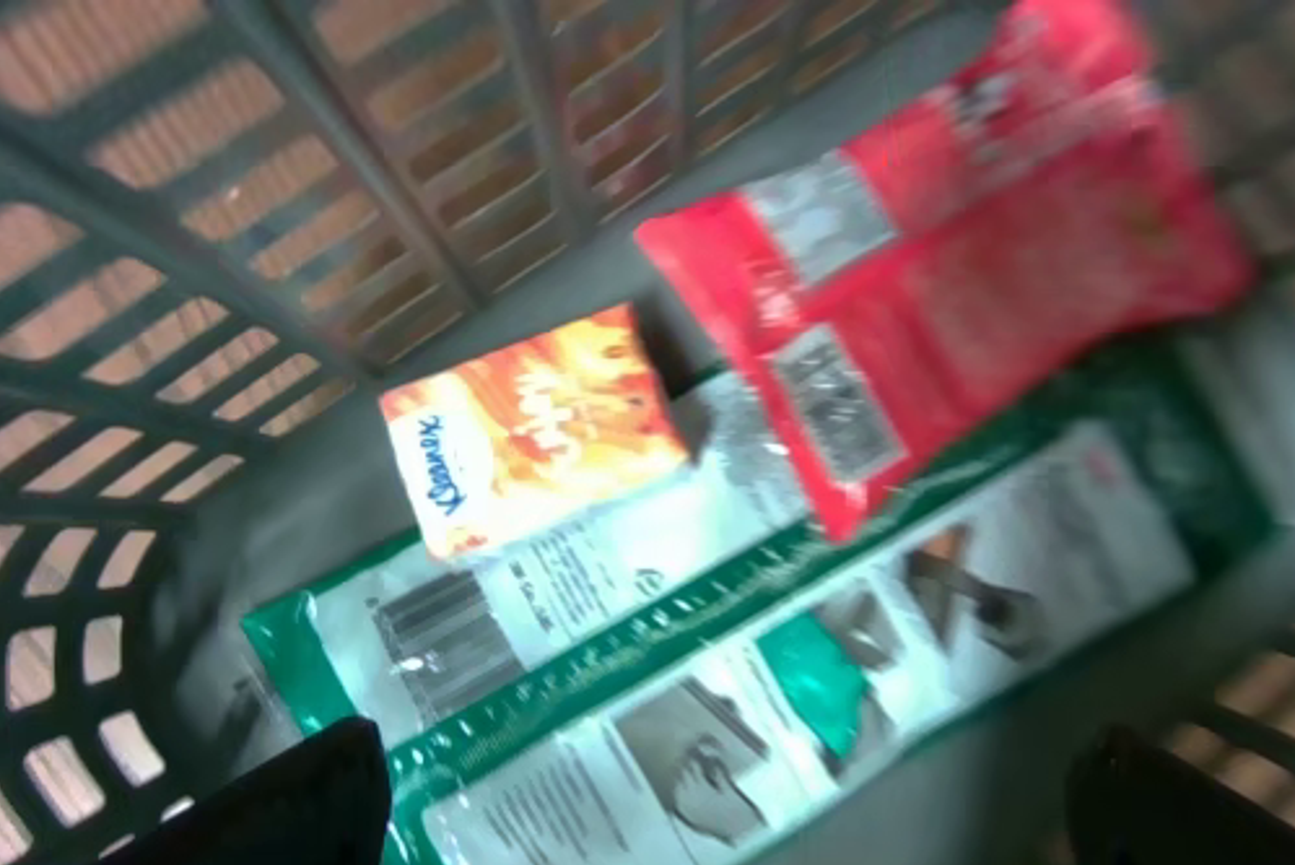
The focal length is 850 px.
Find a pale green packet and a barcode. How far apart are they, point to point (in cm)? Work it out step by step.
Pale green packet: pixel (668, 744), depth ≈ 24.9 cm
Barcode: pixel (852, 432), depth ≈ 23.8 cm
Offset across the image ≈ 10.6 cm
Depth offset = 24.9 − 23.8 = 1.1 cm
Total distance = √(offset across the image² + depth offset²) = √(10.6² + 1.1²) = 10.7 cm
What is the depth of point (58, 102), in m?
0.105
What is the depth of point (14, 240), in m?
0.119
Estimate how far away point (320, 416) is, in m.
0.240
